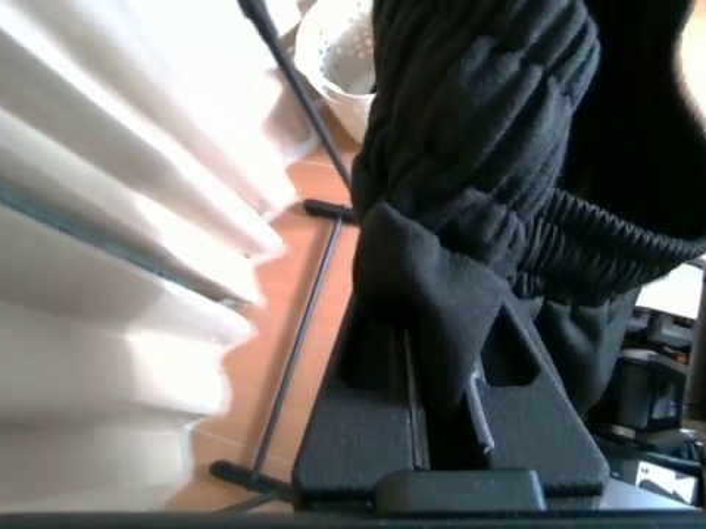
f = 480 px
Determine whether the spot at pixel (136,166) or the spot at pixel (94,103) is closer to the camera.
the spot at pixel (94,103)
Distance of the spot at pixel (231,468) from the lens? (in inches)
approximately 49.6 inches
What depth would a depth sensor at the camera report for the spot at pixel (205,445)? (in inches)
approximately 51.8 inches
